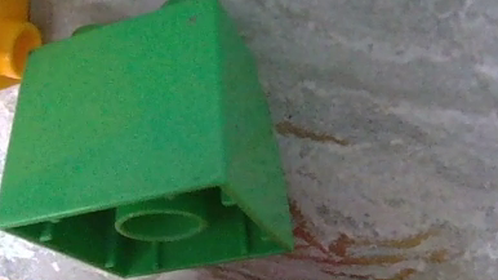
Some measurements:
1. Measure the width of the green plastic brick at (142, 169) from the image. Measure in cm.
3.9 cm
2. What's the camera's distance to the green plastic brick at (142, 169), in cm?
6.0 cm
